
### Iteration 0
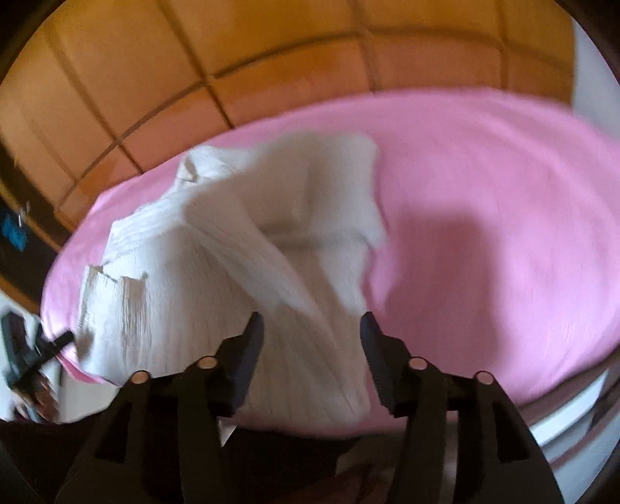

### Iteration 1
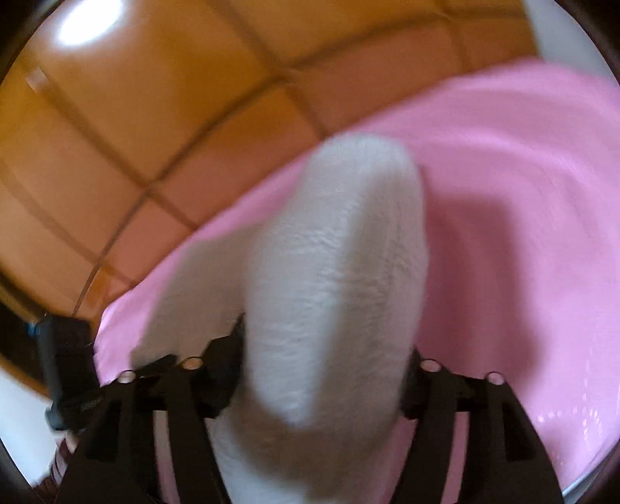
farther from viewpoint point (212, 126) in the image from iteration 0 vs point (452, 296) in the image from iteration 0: point (212, 126) in the image from iteration 0
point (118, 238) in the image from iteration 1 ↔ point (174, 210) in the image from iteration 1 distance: 22.0 cm
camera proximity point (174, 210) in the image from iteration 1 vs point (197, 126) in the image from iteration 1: point (197, 126) in the image from iteration 1
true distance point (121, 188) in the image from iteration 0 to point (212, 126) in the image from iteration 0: 40.3 cm
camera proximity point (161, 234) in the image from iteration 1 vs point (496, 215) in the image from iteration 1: point (496, 215) in the image from iteration 1
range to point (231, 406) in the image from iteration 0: 6.2 cm
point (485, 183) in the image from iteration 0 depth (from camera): 23.2 cm
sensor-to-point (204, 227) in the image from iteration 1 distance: 47.7 cm
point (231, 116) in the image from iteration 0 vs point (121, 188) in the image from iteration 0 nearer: point (231, 116) in the image from iteration 0
